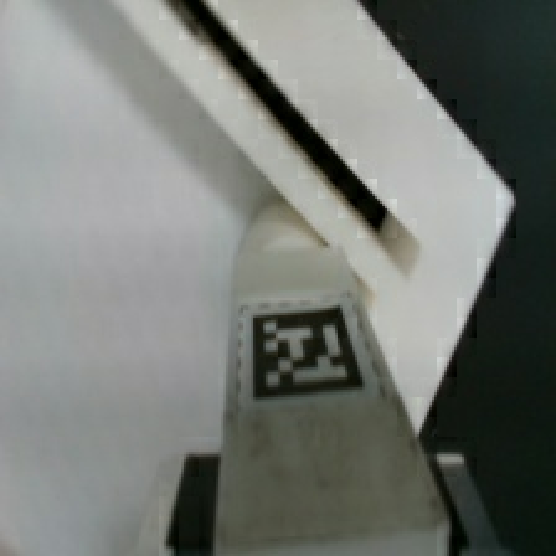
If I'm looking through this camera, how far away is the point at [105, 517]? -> roughly 14.4 cm
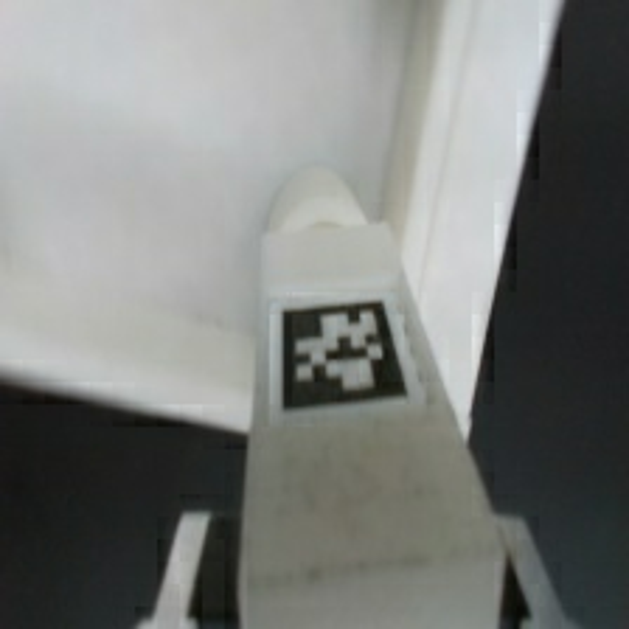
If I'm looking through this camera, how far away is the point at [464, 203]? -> roughly 11.7 cm
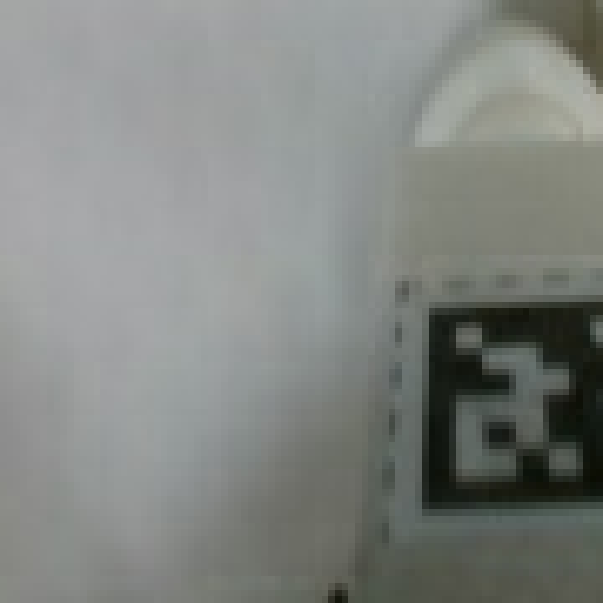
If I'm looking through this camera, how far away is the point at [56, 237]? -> roughly 17.4 cm
